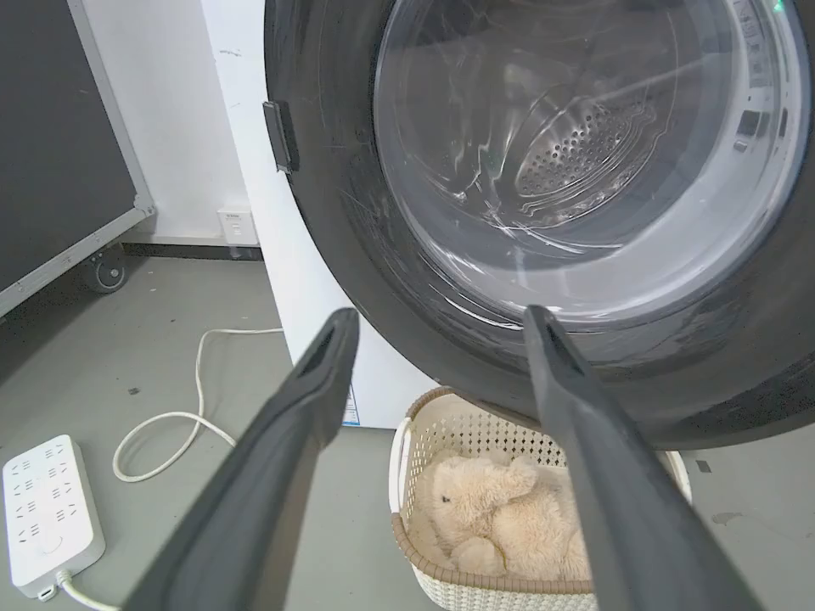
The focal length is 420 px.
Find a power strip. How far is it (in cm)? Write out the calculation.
Location: (53, 524)
Opposite edges: (7, 530), (94, 506)
Size in pixels = sqrt((94 - 7)^2 + (530 - 506)^2) = 90 px
Physical size: about 11.0 cm
Distance = focal length * physical size / size in pixels = 420 * 11.0 / 90 = 51.3 cm
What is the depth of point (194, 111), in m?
0.924
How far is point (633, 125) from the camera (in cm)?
40.0
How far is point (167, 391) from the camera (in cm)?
74.0
